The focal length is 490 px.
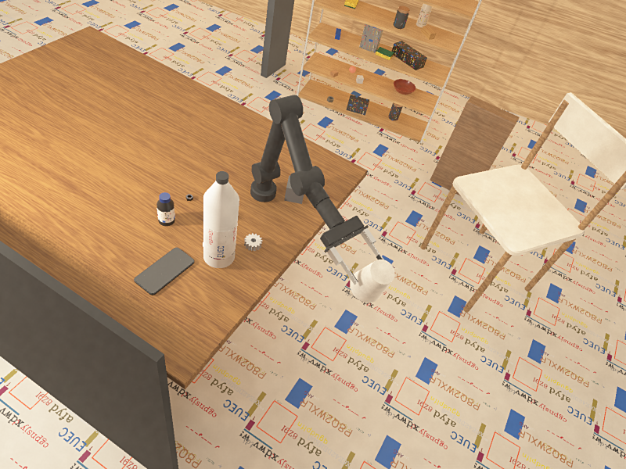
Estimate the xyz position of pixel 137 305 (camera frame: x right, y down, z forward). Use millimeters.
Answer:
(-447, 180, 1258)

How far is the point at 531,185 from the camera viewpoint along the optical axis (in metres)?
2.195

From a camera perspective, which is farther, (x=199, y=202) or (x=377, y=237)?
(x=377, y=237)

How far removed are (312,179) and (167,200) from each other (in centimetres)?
42.5

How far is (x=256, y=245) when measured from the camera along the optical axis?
1423 mm

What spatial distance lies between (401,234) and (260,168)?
1.213m

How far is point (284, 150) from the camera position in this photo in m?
1.746

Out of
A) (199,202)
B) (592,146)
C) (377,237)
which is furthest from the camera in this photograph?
(377,237)

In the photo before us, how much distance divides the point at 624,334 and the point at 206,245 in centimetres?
206.8

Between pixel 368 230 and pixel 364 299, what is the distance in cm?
17.3

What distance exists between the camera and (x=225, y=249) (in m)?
1.319

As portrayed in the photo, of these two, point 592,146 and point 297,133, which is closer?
point 297,133

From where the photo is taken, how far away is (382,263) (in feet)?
3.840

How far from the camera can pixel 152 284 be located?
1296mm

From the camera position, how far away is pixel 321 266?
7.501 ft

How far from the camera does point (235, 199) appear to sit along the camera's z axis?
121.7cm

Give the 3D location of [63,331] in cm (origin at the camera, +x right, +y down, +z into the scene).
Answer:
(-56.0, 21.9, 111.0)

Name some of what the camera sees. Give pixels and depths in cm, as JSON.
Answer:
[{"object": "bottle", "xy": [165, 209], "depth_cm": 138.7}, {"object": "cup", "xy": [372, 281], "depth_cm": 115.5}, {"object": "phone", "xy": [163, 271], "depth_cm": 132.7}, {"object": "gear", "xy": [253, 242], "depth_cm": 142.6}]
